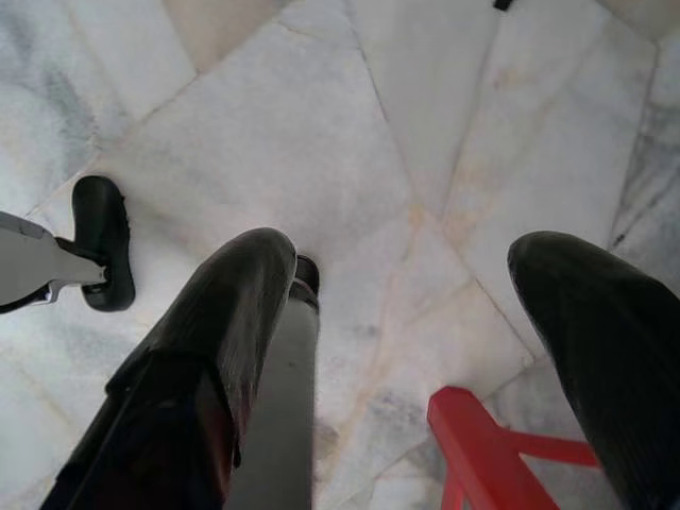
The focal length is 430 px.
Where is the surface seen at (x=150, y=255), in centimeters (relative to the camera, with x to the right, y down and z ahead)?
(-27.4, 0.6, 62.5)

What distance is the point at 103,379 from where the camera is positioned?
652mm

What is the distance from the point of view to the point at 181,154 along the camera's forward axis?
0.607 m

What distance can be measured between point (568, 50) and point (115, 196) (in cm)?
67.3

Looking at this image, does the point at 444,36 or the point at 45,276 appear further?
the point at 444,36

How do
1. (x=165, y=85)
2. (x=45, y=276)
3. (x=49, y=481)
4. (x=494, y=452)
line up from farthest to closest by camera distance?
(x=49, y=481) → (x=165, y=85) → (x=494, y=452) → (x=45, y=276)

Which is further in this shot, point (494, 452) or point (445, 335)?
point (445, 335)

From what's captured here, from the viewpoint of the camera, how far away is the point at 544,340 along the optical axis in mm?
89

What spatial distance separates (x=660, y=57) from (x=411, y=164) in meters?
0.391

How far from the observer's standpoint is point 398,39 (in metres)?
0.596

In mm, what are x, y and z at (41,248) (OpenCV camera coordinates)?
(-293, -4, 424)

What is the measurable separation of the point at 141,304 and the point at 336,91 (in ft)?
1.371

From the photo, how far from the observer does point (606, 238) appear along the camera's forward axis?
2.125 feet

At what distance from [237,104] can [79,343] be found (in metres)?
0.425

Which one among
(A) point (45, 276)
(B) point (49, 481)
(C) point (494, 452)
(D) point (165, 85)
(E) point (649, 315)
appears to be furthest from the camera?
(B) point (49, 481)

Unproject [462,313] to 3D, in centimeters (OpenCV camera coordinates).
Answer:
(18.7, 9.4, 65.1)

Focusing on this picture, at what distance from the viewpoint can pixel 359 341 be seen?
65.3 centimetres

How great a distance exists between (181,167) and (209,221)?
86mm

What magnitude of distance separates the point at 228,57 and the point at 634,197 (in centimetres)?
62.7

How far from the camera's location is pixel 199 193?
24.19 inches

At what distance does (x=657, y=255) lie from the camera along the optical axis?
654 millimetres

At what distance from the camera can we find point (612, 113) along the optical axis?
626 millimetres
